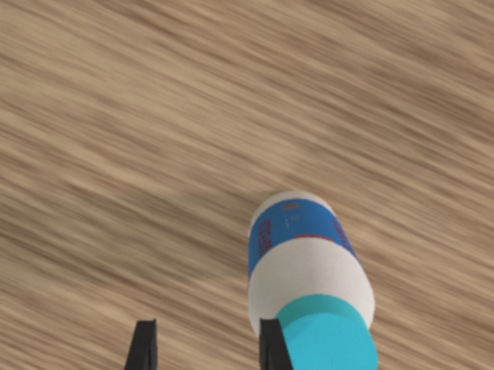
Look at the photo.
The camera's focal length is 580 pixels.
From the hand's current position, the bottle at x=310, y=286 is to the right.
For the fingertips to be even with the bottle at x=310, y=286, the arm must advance 2 centimeters.
